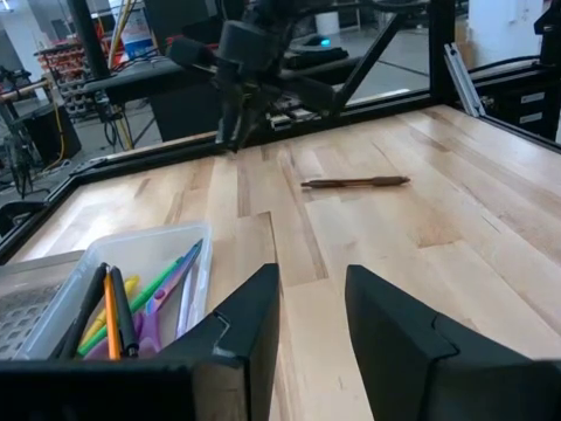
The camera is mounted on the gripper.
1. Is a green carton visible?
no
